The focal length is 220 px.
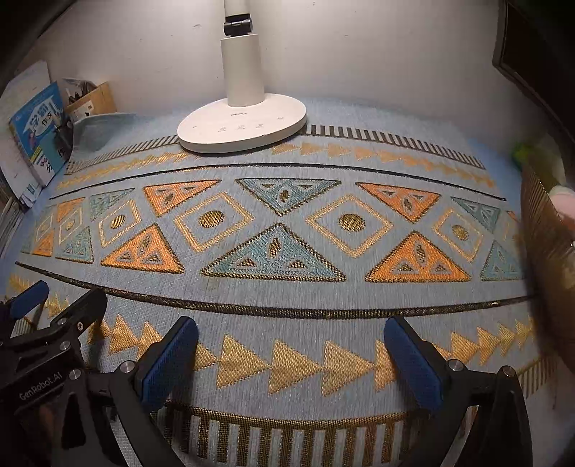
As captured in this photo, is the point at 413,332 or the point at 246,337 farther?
the point at 246,337

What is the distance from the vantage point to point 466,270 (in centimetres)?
12.5

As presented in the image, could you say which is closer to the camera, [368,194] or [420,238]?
[420,238]

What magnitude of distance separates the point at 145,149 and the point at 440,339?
35.5 centimetres

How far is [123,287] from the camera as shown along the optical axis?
0.121 m

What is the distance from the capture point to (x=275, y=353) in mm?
103

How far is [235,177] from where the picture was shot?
174 mm

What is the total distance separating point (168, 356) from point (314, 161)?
18.3 cm

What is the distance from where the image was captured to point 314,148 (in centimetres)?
19.7

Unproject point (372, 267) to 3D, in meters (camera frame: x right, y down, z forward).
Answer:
(0.051, 0.008, 0.128)

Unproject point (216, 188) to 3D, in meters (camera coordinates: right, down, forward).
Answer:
(-0.060, -0.054, 0.168)

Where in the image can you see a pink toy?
[566, 205]

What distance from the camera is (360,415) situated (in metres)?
0.084

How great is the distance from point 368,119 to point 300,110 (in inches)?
3.87

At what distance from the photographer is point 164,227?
14.8 cm

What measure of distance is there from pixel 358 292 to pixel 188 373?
0.104m

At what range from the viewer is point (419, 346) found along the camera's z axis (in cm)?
7.5

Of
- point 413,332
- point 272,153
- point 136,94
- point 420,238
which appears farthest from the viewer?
point 136,94
